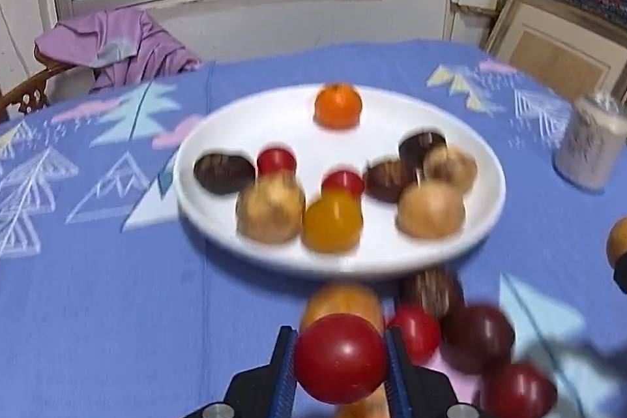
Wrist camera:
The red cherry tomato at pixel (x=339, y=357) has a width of 2.6 cm.
